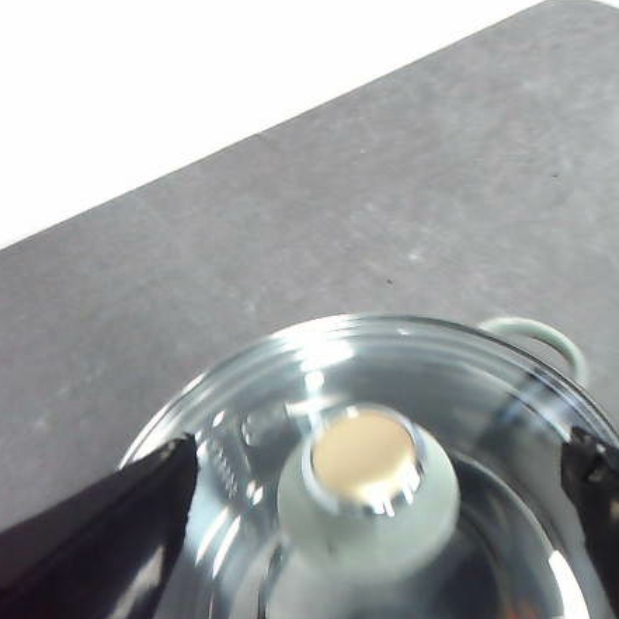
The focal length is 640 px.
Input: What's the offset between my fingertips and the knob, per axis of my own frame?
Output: 0.2 inches to the left, 2.4 inches down, 3.2 inches forward
